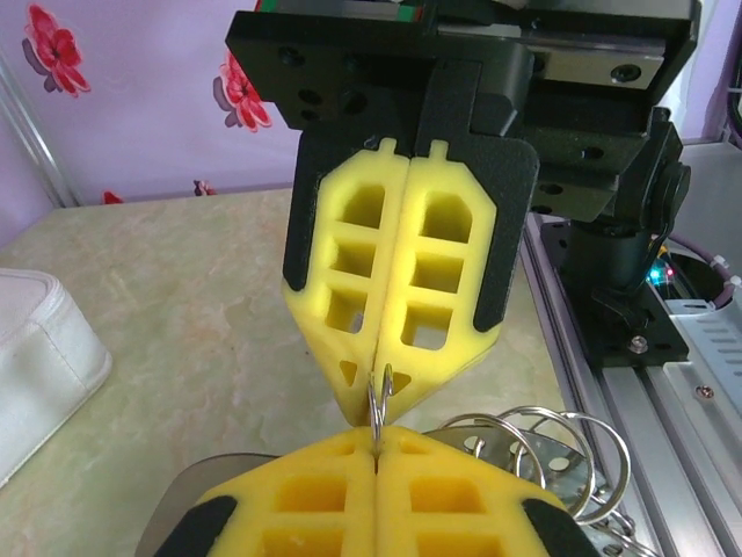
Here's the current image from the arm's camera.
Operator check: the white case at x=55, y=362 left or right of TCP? left
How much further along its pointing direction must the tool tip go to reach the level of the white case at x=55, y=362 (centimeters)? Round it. 20 cm
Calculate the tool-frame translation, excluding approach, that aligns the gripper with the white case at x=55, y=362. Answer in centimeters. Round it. left 25 cm, down 15 cm
